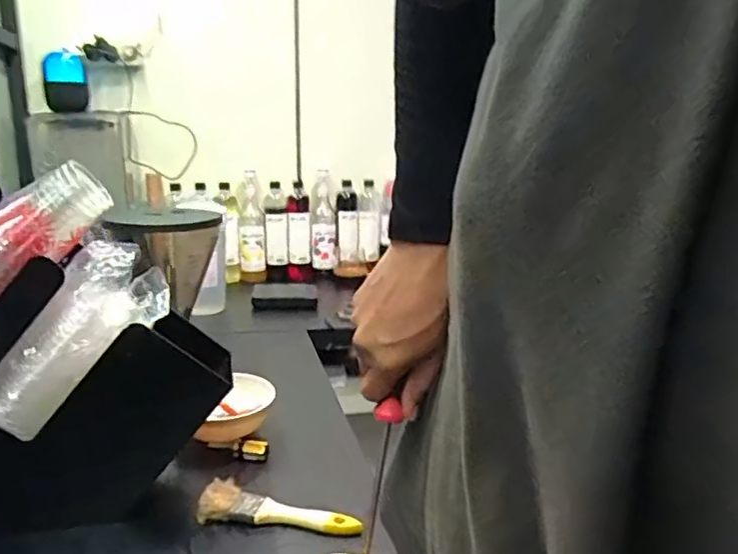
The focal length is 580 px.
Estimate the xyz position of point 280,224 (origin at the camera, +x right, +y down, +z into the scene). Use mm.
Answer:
(-262, -154, 1696)

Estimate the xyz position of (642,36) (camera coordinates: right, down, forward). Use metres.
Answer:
(0.081, -0.071, 0.177)

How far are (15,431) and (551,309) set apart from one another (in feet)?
1.82

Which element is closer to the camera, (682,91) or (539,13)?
(682,91)

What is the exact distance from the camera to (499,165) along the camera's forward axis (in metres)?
0.23

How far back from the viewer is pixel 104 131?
136.6 cm

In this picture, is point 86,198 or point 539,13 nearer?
point 539,13

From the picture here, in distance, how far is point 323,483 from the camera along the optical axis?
27.72 inches

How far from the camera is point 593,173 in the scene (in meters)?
0.20

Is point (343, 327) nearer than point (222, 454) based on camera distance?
No

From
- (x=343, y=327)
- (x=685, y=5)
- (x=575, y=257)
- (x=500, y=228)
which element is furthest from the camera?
(x=343, y=327)

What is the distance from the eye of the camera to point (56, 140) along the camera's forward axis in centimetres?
129.6

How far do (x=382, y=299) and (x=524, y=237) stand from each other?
22.6 cm

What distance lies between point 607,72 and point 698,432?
0.12m

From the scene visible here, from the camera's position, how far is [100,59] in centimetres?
141.9

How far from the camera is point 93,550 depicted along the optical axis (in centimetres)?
55.0

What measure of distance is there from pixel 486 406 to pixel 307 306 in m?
1.12

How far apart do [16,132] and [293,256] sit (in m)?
0.79

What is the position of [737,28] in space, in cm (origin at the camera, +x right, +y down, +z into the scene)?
(9.4, -6.3, 15.4)

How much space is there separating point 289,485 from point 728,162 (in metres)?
0.64

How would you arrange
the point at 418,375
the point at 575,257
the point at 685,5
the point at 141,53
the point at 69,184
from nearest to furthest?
the point at 685,5 → the point at 575,257 → the point at 418,375 → the point at 69,184 → the point at 141,53

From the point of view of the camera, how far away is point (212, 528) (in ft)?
1.95

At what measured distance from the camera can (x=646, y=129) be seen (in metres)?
0.18
